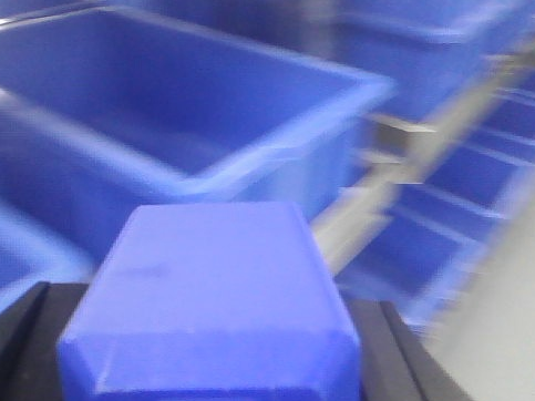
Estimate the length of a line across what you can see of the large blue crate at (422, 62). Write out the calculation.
True size ~ 15.1 cm
Endpoints: (418, 25), (430, 116)
Size in pixels = sqrt((430 - 418)**2 + (116 - 25)**2) = 92 px
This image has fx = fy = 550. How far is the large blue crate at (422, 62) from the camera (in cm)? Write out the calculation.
Depth = focal length * true size / size in pixels = 550 * 15.1 / 92 = 90.3 cm
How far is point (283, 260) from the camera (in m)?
0.096
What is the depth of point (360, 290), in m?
1.354
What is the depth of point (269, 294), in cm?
8.6
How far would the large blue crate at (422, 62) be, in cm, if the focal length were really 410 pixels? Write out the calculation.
Depth = focal length * true size / size in pixels = 410 * 15.1 / 92 = 67.3 cm
